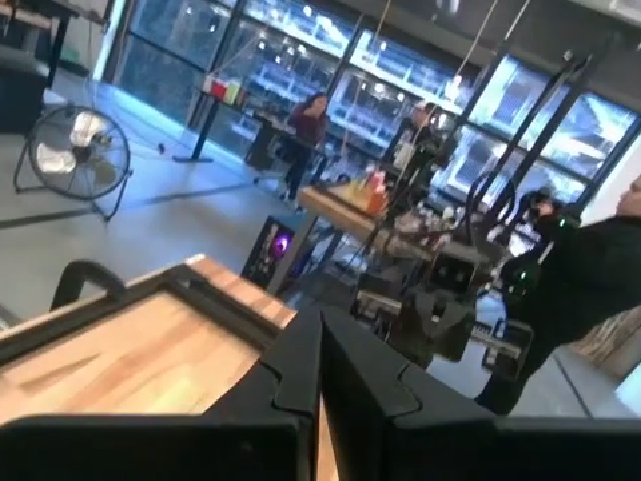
| lens-to-pixel x=217, y=103 distance (meters) | 4.57 |
| viewer distance to pixel x=565, y=44 (meters) | 3.97 |
| farther of pixel x=569, y=275 and pixel x=500, y=95 | pixel x=500, y=95 |
| lens-to-pixel x=64, y=262 distance (meters) | 2.10 |
| pixel x=514, y=303 distance to camera (meters) | 1.85 |
| measured distance pixel x=565, y=44 to pixel x=500, y=95 (meters) | 0.66 |
